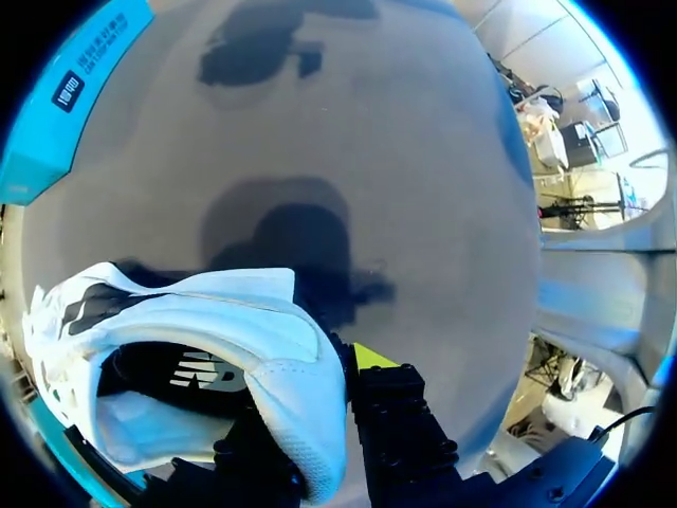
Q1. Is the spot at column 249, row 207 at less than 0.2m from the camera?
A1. Yes

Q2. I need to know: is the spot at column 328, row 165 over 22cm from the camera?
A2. No

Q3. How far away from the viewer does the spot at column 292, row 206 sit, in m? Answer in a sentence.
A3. From where the picture was taken, the spot at column 292, row 206 is about 0.162m away.

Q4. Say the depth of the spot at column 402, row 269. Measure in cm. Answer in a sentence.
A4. Relative to the camera, the spot at column 402, row 269 sits at a depth of 17.7cm.

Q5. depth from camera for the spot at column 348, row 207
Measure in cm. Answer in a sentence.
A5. The camera is separated from the spot at column 348, row 207 by 16.8cm.

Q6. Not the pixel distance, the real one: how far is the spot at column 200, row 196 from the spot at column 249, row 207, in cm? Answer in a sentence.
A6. The spot at column 200, row 196 and the spot at column 249, row 207 sit about 4.5cm from each other.

